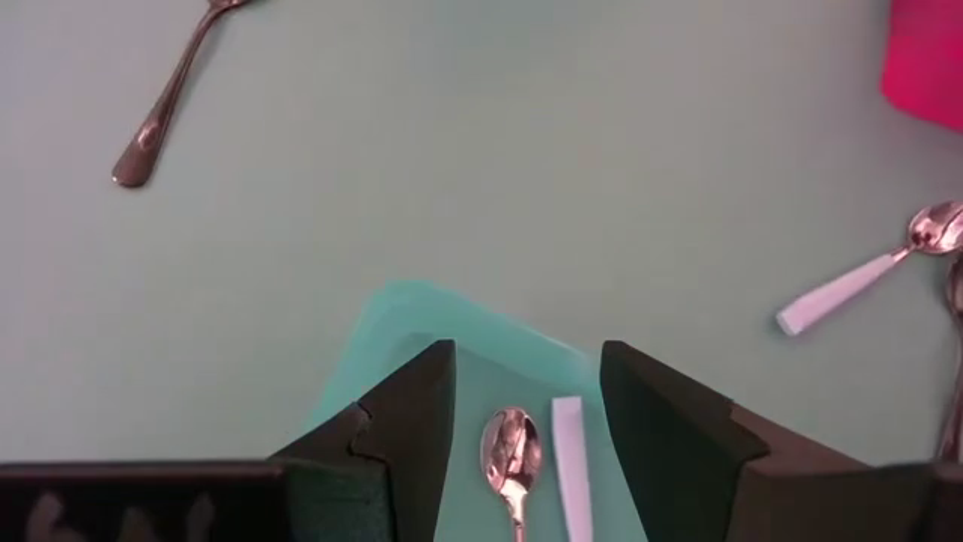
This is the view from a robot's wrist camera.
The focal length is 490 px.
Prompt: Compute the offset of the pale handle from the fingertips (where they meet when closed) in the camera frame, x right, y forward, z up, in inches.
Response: (1.2, 5.1, -2.6)

